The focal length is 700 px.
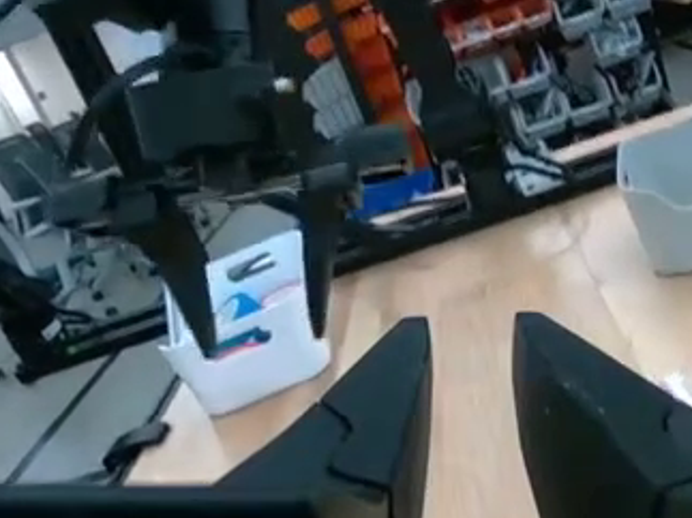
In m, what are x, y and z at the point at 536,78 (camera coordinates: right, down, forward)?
(0.634, -0.600, 2.227)

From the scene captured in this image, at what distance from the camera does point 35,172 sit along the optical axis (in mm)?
4110

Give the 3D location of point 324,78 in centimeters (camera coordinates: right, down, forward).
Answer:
(-8.2, -74.4, 283.0)

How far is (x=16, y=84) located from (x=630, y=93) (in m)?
3.699

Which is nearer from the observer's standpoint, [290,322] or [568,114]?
[290,322]

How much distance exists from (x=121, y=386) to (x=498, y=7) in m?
2.141

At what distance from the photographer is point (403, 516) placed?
0.066m

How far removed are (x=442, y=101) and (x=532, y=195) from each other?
15.1 cm

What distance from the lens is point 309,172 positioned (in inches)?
13.50

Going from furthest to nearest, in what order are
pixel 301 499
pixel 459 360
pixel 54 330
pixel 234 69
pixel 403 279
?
1. pixel 54 330
2. pixel 403 279
3. pixel 459 360
4. pixel 234 69
5. pixel 301 499

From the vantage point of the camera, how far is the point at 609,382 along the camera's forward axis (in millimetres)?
78

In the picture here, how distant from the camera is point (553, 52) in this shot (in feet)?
7.285

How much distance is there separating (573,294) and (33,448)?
8.981ft

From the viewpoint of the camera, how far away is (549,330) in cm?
9.6

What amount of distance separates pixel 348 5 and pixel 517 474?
95.04 inches

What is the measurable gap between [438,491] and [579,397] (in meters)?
0.379

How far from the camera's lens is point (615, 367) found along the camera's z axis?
0.082 meters

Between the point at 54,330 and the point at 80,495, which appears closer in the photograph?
the point at 80,495

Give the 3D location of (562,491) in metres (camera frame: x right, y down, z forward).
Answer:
(0.026, 0.027, 0.081)

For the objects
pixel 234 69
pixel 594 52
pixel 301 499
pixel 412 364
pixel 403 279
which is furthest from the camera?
pixel 594 52

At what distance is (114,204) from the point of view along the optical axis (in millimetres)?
346

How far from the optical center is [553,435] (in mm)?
83

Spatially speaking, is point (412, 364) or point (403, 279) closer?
point (412, 364)
